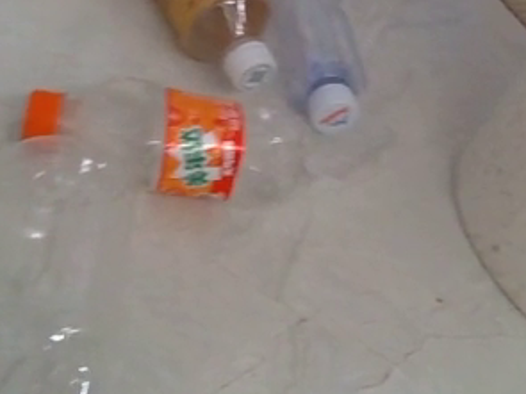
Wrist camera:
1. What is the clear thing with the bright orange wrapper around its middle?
A plastic drink bottle
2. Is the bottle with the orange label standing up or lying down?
It is lying on its side.
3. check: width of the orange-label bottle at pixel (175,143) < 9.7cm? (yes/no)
Yes
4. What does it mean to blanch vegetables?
Boil briefly, then cool in ice water
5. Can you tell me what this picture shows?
Several plastic bottles are lying on a pale, slightly cracked surface, including one with an orange label.
